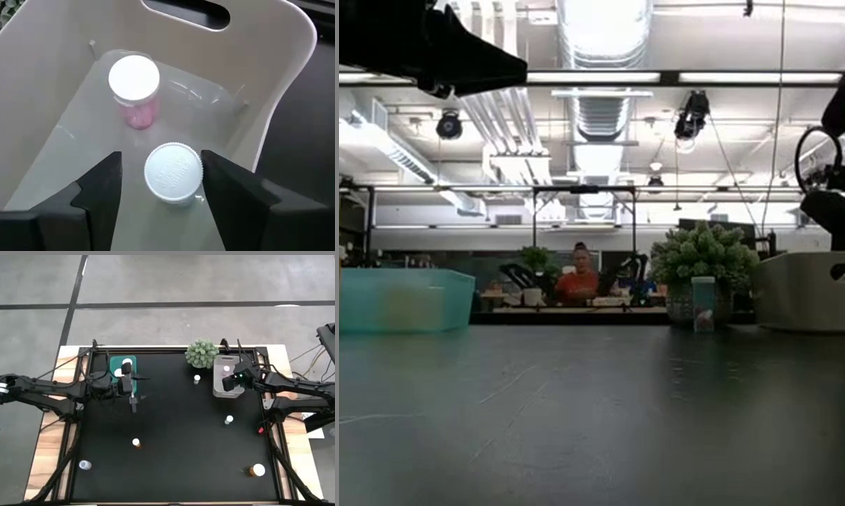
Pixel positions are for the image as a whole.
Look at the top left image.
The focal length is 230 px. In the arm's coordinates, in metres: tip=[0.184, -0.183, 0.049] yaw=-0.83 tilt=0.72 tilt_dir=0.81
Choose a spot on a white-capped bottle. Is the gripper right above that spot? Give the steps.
White-capped bottle: pixel (172, 173)
Spot straight below the gripper: (166, 162)
Error right in the image: about 0.002 m
Error up in the image: about -0.006 m
Image right, in the arm's axes = (cos(yaw), sin(yaw)) = (cos(-0.83), sin(-0.83)) = (0.675, -0.738)
Image up, in the arm's axes = (-sin(yaw), cos(yaw)) = (0.738, 0.675)
Move = error right * image right + error up * image up = 0.002 * (0.675, -0.738) + (-0.006) * (0.738, 0.675) = (-0.003, -0.006) m
Goal = tip + move = (0.184, -0.183) + (-0.003, -0.006) = (0.181, -0.189) m
Distance to move = sqrt((-0.003)^2 + (-0.006)^2) = 0.007 m
Lined up (within 0.02 m)? 0.007 < 0.02, so yes
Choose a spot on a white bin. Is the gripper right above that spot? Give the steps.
White bin: pixel (48, 104)
Spot straight below the gripper: (166, 162)
Error right in the image: about -0.078 m
Error up in the image: about 0.045 m
Image right, in the arm's axes = (cos(yaw), sin(yaw)) = (cos(-0.83), sin(-0.83)) = (0.675, -0.738)
Image up, in the arm's axes = (-sin(yaw), cos(yaw)) = (0.738, 0.675)
Move = error right * image right + error up * image up = -0.078 * (0.675, -0.738) + 0.045 * (0.738, 0.675) = (-0.019, 0.088) m
Goal = tip + move = (0.184, -0.183) + (-0.019, 0.088) = (0.165, -0.095) m
Distance to move = sqrt((-0.019)^2 + 0.088^2) = 0.090 m
Lined up (within 0.02 m)? 0.090 >= 0.02, so no
